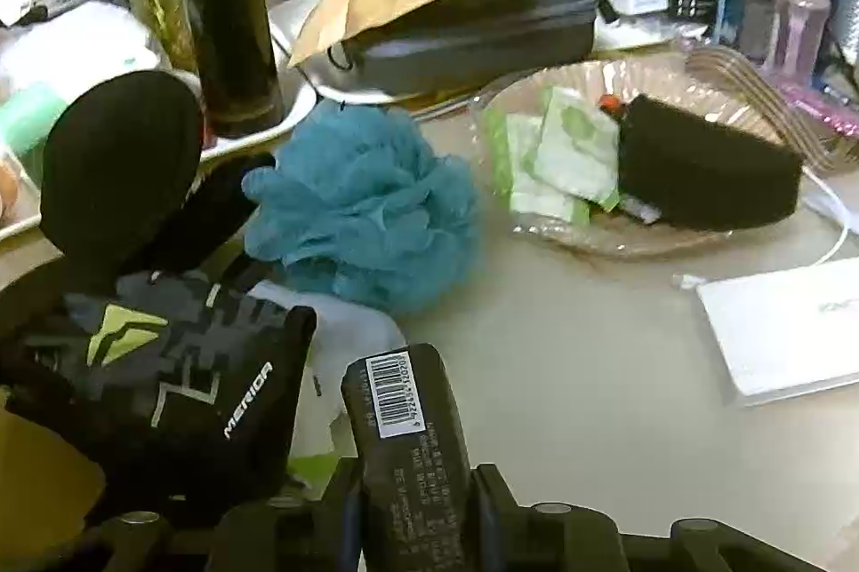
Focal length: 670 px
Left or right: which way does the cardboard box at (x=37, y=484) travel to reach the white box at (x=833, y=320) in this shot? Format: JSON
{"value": "right"}

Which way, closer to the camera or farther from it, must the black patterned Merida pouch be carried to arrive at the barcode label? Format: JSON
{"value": "closer"}

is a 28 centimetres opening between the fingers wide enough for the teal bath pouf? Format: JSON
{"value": true}

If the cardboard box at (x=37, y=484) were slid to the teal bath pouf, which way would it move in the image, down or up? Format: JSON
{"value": "up"}

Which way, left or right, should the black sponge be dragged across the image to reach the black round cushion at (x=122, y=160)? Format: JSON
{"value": "left"}

